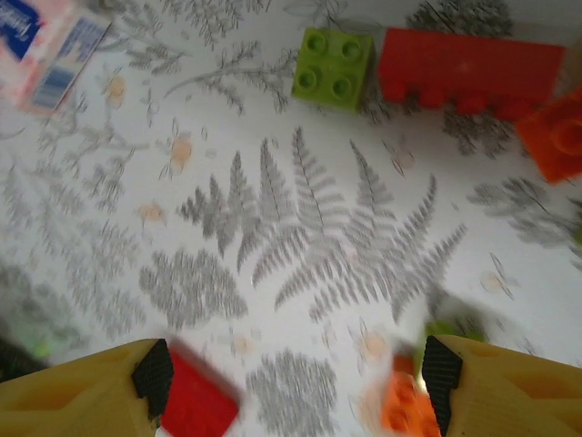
Suppose a robot must pull the orange brick at [405, 411], not push it, so it lines up with the image centre. Which side of the orange brick at [405, 411] should the gripper hold, right or left?

Left.

Placing cropped thumbnails of the long red brick at [468, 68] and the green brick at [332, 66] side by side in their original left-to-right order, which would be at the left end, the long red brick at [468, 68] or the green brick at [332, 66]?

The green brick.

Ranking the objects by how close they appear to the image's bottom edge, closest first, does the orange brick at [405, 411] rank above the long red brick at [468, 68]?

Yes.

Using column numbers that increase to the right, is the column of the long red brick at [468, 68] the smaller number compared with the green brick at [332, 66]?

No.

Discarding the one that sits higher in the picture, which of the orange brick at [405, 411] or the long red brick at [468, 68] is kept?

The orange brick.

